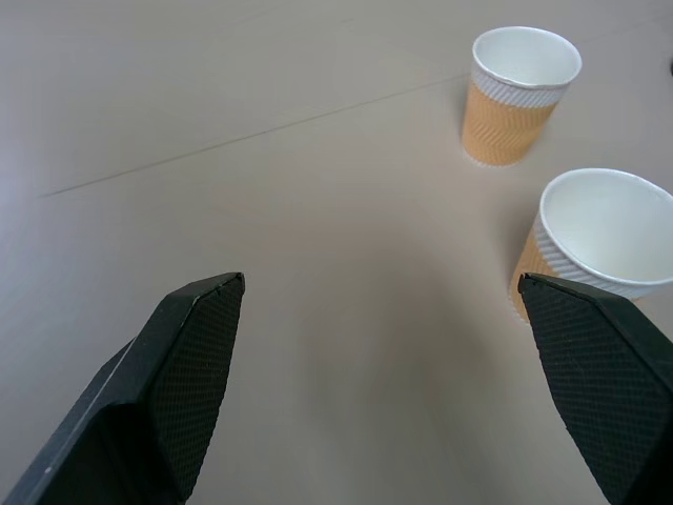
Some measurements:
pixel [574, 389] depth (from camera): 0.08 m.
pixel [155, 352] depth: 0.06 m.
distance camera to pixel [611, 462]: 0.07 m.
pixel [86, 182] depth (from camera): 0.34 m.
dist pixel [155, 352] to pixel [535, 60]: 0.33 m.
